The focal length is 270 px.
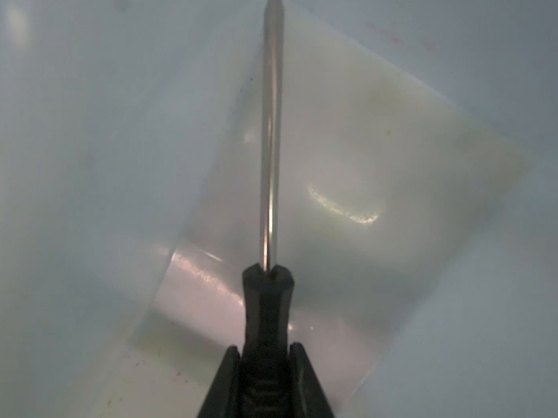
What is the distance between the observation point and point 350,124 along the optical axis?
9.7 centimetres

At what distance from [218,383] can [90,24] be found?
117mm

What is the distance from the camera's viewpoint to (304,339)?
0.12m

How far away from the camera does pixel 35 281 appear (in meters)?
0.11

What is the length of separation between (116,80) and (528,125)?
143 mm

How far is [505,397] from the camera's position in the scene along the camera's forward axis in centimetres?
12.9

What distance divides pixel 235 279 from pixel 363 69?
0.291 ft

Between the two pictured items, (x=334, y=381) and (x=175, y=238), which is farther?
(x=334, y=381)

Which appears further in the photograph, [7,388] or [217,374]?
[7,388]

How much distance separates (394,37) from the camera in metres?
0.09

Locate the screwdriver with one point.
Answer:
(272, 141)

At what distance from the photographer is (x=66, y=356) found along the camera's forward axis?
121mm

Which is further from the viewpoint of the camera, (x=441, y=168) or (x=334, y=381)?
(x=334, y=381)

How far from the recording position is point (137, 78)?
0.09m

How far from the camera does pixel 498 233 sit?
0.11 m

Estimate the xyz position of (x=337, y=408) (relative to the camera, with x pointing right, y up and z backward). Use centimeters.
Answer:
(2.7, -9.0, -13.2)

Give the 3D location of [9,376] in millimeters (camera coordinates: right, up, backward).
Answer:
(-138, -80, -124)

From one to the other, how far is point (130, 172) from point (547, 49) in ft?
0.48
